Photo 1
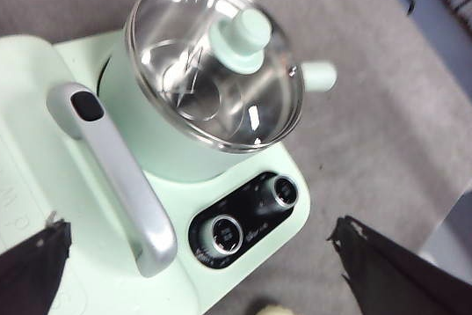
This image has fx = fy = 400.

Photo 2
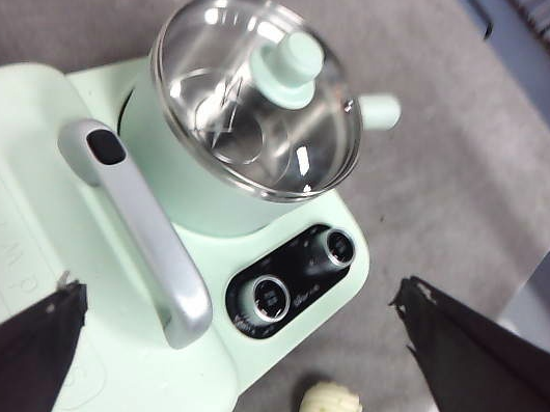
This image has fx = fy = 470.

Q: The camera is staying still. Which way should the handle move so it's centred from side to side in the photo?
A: Right.
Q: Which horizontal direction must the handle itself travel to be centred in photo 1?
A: Right.
